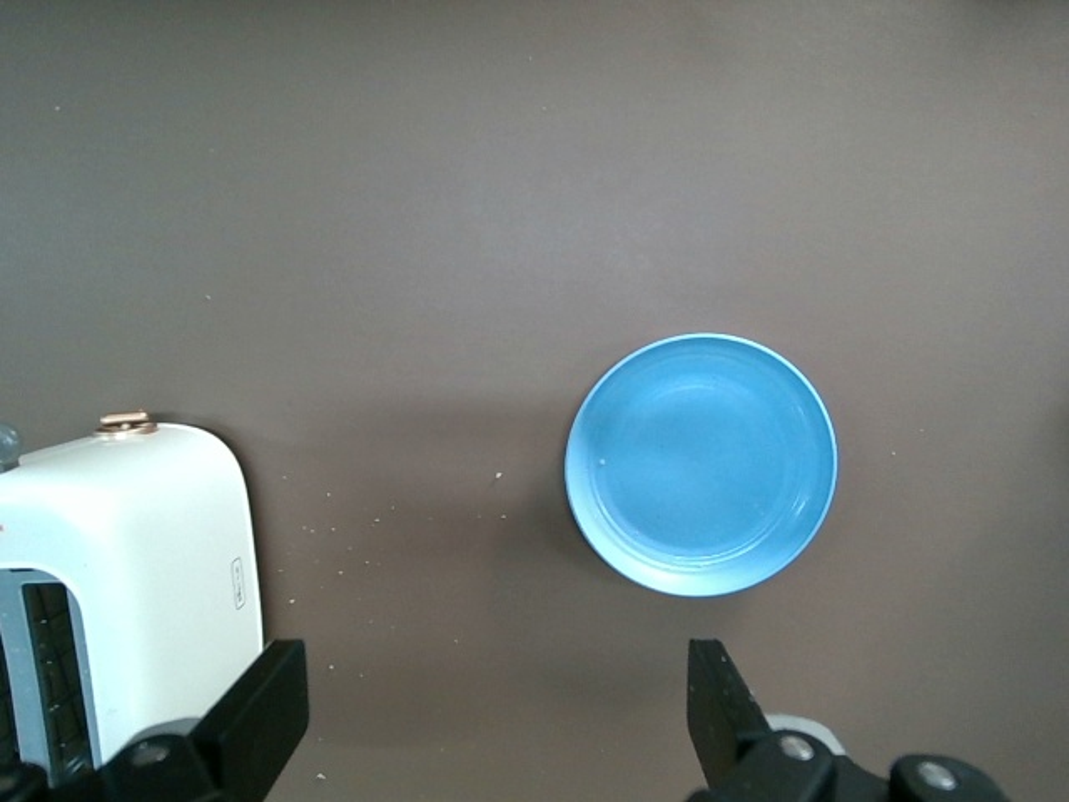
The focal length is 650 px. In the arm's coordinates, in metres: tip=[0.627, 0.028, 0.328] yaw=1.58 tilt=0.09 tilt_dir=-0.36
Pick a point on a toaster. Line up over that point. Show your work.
Toaster: at (131, 622)
Going straight down, the gripper lands at: (541, 413)
Error right in the image ≈ -0.229 m
Error up in the image ≈ -0.089 m
Image right, in the arm's axes = (cos(yaw), sin(yaw)) = (cos(1.58), sin(1.58)) = (-0.009, 1.000)
Image up, in the arm's axes = (-sin(yaw), cos(yaw)) = (-1.000, -0.009)
Move = error right · image right + error up · image up = -0.229 · (-0.009, 1.000) + (-0.089) · (-1.000, -0.009) = (0.091, -0.228) m
Target = tip + move = (0.627, 0.028) + (0.091, -0.228) = (0.718, -0.200) m
Distance to move = √(0.091² + (-0.228)²) = 0.245 m
Already lined up (within 0.02 m)? 0.245 ≥ 0.02, so no
